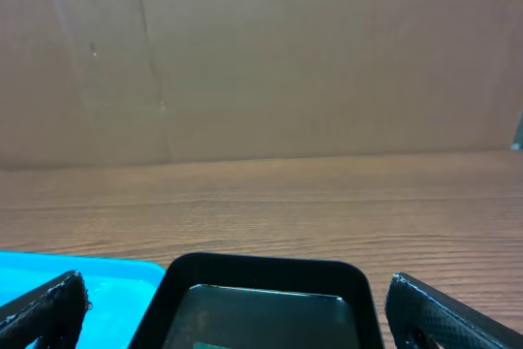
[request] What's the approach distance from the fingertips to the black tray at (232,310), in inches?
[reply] 5.8 inches.
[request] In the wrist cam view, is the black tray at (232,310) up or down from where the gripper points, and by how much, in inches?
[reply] 6.8 inches down.
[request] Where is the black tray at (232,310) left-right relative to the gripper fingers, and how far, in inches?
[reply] 0.1 inches left.
